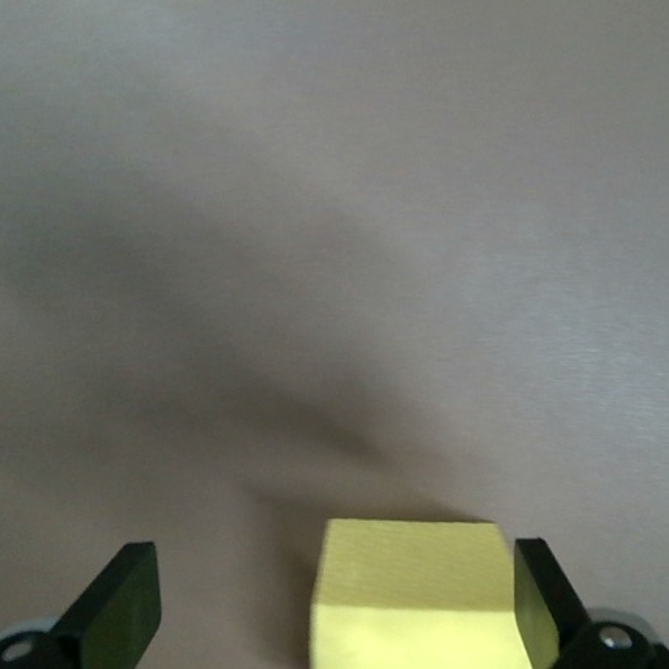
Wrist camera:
Estimate the left/right move needed to align the gripper with the yellow block at (413, 622).
2 centimetres right

Identify whether the end effector should move up or down in the wrist image to point at the yellow block at (413, 622).
down

